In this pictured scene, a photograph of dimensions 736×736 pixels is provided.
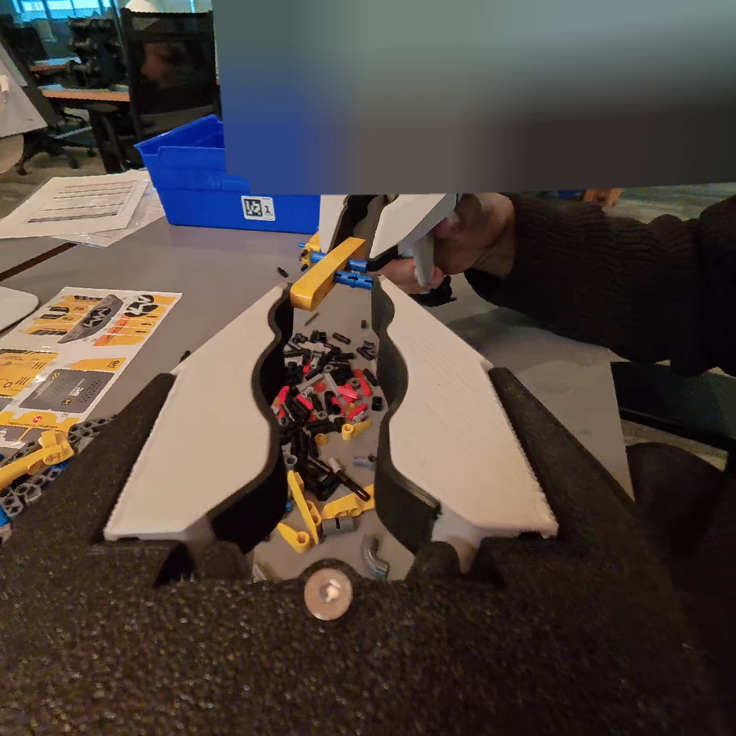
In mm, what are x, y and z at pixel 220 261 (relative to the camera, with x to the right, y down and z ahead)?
(-169, -122, 446)

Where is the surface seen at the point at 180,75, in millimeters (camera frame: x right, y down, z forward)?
(-870, -1358, 1723)

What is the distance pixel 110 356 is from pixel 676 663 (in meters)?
0.365

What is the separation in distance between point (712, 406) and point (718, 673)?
278 mm

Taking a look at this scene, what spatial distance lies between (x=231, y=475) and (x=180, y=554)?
0.044 feet

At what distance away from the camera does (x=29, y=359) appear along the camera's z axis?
314 mm

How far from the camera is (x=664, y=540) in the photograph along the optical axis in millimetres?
321

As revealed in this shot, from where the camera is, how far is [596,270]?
1.036 ft

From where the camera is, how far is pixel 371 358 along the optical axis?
0.327 meters

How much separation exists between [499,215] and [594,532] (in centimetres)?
25.8

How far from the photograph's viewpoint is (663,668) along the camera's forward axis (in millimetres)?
56

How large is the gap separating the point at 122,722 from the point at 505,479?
0.196 feet

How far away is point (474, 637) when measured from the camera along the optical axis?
53 millimetres

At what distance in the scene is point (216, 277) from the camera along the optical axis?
0.420 m

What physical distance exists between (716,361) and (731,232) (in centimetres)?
9.5

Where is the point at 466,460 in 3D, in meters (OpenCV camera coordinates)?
(0.017, 0.016, 0.078)

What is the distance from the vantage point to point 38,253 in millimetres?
453

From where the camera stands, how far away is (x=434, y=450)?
3.11 inches
